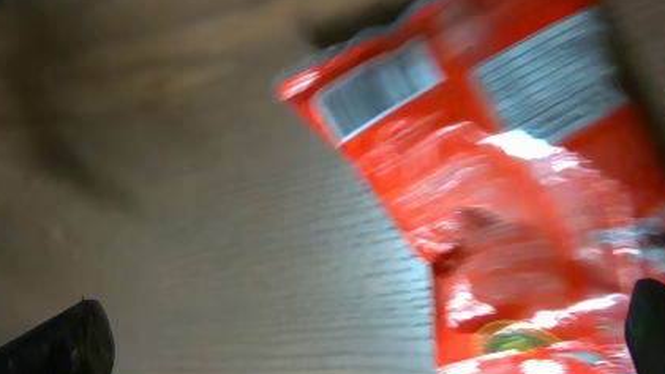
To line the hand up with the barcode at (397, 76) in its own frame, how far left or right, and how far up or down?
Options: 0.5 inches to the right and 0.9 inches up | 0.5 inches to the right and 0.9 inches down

0.5 inches to the right and 0.9 inches up

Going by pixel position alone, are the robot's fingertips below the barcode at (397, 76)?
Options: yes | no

yes

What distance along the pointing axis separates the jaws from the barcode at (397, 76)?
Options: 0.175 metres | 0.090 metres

0.090 metres

